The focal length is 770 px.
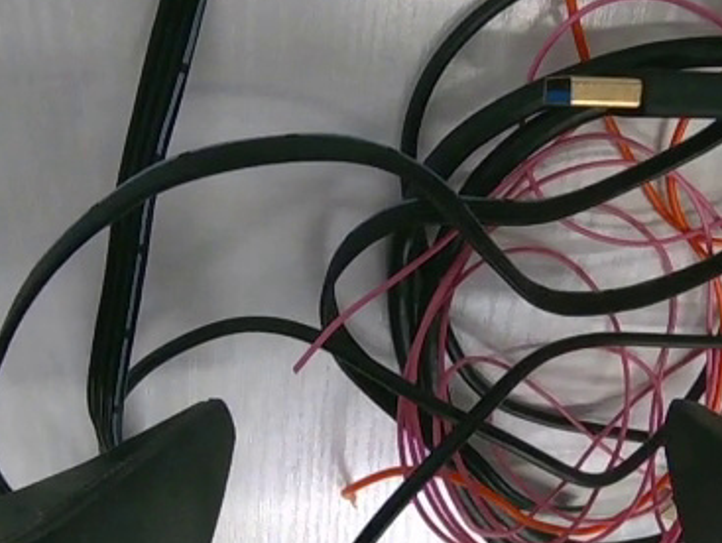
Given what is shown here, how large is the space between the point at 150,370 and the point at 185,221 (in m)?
0.03

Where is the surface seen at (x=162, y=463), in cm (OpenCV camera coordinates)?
(-3.0, 2.9, 11.8)

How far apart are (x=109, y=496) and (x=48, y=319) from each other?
0.07 meters

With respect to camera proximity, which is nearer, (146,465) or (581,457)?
(146,465)

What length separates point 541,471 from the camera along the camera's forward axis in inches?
7.39

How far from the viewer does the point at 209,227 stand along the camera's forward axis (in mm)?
155

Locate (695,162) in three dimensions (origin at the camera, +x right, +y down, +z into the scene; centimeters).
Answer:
(7.2, -2.3, 16.0)

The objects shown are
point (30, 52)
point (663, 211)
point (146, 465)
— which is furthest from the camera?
point (663, 211)

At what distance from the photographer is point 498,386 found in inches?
6.23

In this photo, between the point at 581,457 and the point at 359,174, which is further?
the point at 581,457

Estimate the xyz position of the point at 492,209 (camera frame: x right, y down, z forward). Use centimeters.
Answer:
(2.4, -1.1, 14.2)

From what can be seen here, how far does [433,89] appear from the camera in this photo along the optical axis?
14.8 centimetres

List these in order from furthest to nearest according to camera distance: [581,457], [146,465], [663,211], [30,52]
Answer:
[581,457], [663,211], [30,52], [146,465]

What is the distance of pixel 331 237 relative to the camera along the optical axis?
0.520 ft

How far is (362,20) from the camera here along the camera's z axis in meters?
0.14

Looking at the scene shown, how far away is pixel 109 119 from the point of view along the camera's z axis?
145mm

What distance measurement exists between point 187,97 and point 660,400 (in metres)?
0.13

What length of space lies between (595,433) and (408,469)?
4.8 cm

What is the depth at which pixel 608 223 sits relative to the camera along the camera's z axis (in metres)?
0.16

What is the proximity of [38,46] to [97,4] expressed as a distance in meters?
0.01

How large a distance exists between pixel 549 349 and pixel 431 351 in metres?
0.03

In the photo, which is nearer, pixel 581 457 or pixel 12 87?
pixel 12 87

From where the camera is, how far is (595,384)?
0.590 feet
